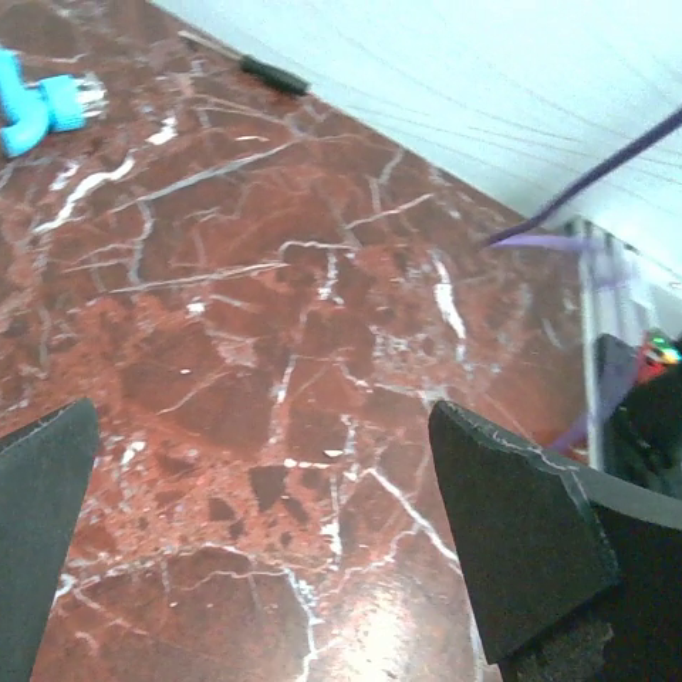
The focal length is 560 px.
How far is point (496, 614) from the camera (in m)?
0.109
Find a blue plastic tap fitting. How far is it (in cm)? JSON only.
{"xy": [58, 105], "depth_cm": 39.8}
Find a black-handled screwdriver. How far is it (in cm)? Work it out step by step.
Pixel: (280, 78)
Edges: (179, 35), (306, 91)
Span in the image = sqrt((306 - 179)**2 + (91 - 35)**2) = 139 px
Real span ~ 14.6 cm
Distance from the camera = focal length * real span / span in the image = 560 * 14.6 / 139 = 58.8 cm
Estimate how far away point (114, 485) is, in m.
0.284
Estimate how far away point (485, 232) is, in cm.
55.9
